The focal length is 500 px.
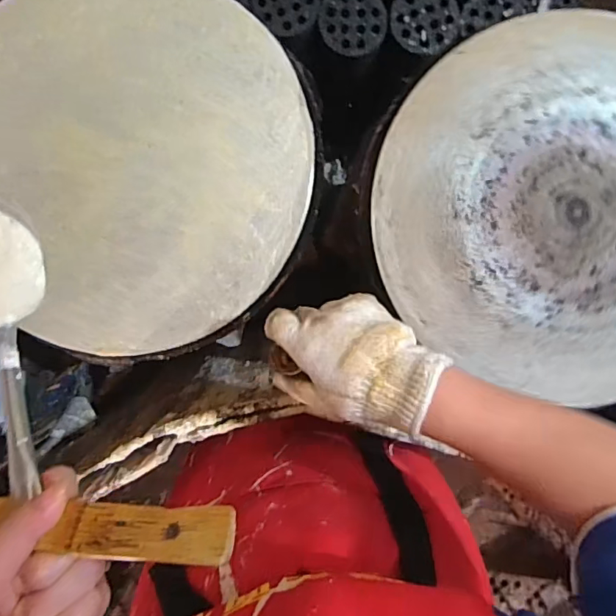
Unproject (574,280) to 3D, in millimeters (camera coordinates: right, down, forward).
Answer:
(262, -28, 498)

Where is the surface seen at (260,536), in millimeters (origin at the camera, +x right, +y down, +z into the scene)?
(-41, 193, 432)

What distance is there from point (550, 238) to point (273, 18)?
50.6 cm

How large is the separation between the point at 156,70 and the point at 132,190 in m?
0.120

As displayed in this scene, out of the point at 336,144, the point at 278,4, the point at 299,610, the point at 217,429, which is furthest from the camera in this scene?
the point at 336,144

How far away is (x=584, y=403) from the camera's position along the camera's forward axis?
20.38 inches

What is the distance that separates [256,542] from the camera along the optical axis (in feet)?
1.401

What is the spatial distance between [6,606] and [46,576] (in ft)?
0.071

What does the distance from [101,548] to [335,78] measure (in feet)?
2.464

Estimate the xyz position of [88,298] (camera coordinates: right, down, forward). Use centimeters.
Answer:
(-21.8, -1.1, 49.1)

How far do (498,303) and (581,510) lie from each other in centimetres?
21.9

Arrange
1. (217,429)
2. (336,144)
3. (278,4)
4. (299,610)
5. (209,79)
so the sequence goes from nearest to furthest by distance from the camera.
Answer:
(299,610), (209,79), (217,429), (278,4), (336,144)

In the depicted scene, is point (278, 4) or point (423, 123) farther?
point (278, 4)

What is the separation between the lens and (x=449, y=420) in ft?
1.203

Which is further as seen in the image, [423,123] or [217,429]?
[217,429]

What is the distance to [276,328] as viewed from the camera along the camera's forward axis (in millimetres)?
407

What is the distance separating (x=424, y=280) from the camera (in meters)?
0.502

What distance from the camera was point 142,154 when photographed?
48.5cm

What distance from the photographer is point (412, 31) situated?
0.712 metres

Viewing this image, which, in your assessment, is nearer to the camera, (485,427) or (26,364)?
(485,427)

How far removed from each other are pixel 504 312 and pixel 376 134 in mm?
222

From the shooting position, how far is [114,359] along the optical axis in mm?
519

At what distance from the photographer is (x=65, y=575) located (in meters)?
0.265
